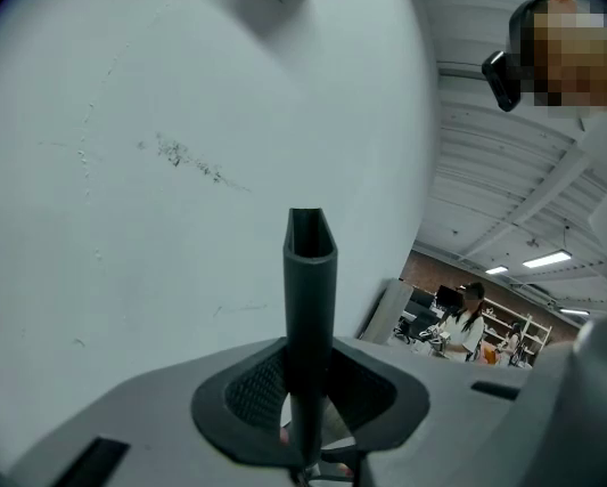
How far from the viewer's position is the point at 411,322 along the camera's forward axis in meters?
2.636

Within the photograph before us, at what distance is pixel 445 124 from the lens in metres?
1.288

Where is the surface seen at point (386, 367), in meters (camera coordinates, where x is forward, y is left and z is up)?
(0.060, -0.037, -0.055)

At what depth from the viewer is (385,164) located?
0.447 metres

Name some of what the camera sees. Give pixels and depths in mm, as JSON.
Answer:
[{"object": "black nozzle", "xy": [311, 310], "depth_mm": 72}]

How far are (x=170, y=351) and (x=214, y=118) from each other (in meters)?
0.258

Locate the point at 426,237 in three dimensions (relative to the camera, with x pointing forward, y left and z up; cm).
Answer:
(447.3, -366.6, 22.4)

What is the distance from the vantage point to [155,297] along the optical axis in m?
0.136

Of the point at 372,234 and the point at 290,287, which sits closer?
the point at 290,287

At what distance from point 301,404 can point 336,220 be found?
1.012ft

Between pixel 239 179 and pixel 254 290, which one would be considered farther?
pixel 254 290

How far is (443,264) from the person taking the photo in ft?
15.486

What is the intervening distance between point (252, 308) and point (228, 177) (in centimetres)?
18.4

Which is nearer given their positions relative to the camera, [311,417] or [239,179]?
[311,417]

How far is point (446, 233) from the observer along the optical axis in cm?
355.4

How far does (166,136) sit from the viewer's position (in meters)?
0.108

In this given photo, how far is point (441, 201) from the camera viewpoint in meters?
2.641

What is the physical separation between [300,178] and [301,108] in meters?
0.092
